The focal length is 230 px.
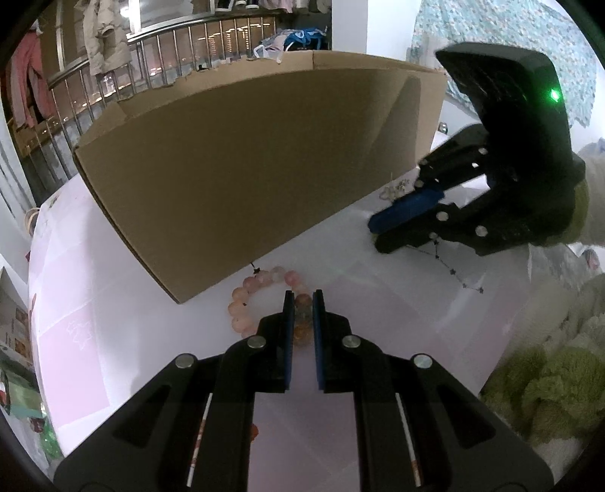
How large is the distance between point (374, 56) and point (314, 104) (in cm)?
21.3

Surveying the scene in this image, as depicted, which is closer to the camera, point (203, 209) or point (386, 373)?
point (386, 373)

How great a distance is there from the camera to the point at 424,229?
0.139m

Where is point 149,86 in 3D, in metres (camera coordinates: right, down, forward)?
(-1.362, -1.357, 1.353)

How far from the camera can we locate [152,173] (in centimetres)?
7.6

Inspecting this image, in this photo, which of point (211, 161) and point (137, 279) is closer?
point (211, 161)

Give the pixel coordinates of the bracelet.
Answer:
(256, 291)

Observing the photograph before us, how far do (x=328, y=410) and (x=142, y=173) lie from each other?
13.6 cm

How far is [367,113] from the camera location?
0.130 m

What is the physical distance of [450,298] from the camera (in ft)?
0.426

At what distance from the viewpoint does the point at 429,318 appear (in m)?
0.122

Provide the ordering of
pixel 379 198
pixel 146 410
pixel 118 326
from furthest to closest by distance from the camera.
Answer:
pixel 379 198 → pixel 118 326 → pixel 146 410

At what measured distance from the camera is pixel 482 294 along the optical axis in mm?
128

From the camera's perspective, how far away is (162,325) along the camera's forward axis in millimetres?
122

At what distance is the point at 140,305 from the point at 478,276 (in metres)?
0.250

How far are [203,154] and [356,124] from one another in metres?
0.095

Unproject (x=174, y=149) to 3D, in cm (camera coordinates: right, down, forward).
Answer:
(-5.1, -3.6, 7.6)

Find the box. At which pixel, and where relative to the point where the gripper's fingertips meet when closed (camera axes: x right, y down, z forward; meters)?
[265, 170], offset (-0.020, -0.071, -0.017)

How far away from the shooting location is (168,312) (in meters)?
0.128
